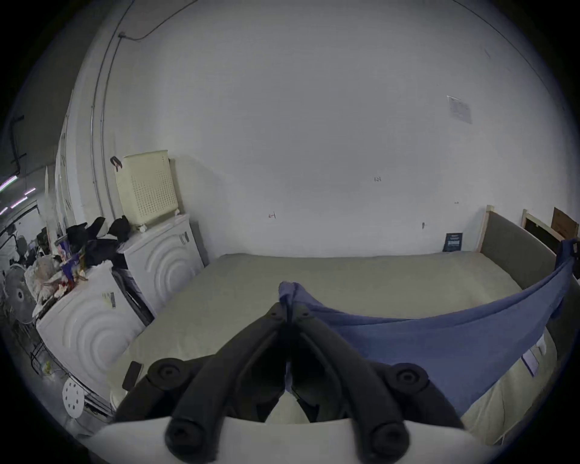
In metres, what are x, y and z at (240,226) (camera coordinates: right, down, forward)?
(-0.340, -0.042, 1.147)

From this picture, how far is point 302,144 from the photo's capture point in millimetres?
870

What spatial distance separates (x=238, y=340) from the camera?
0.070 meters

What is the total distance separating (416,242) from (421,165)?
0.490 metres

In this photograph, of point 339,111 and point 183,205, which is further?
point 183,205

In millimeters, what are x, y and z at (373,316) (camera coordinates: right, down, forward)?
(327, 329, 576)

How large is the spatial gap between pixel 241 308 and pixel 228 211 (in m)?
0.676

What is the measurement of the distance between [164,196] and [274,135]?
0.840m

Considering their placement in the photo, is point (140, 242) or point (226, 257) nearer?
point (140, 242)

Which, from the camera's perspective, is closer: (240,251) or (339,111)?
(339,111)

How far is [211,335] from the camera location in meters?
0.549

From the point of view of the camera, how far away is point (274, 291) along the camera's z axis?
79.5 centimetres

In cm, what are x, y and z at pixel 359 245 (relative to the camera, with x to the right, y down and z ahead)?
(43.3, 8.1, 101.8)

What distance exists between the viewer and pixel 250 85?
2.498 feet

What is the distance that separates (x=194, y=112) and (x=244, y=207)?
78.7 cm

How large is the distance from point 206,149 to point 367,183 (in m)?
1.040

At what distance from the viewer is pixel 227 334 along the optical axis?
55.9 centimetres

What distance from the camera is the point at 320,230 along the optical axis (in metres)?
1.037

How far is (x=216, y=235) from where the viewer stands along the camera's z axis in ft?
4.006

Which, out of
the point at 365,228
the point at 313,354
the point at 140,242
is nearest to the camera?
the point at 313,354

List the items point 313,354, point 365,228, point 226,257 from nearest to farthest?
point 313,354
point 365,228
point 226,257

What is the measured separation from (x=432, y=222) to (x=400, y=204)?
0.919ft

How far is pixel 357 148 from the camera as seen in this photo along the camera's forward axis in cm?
81.5
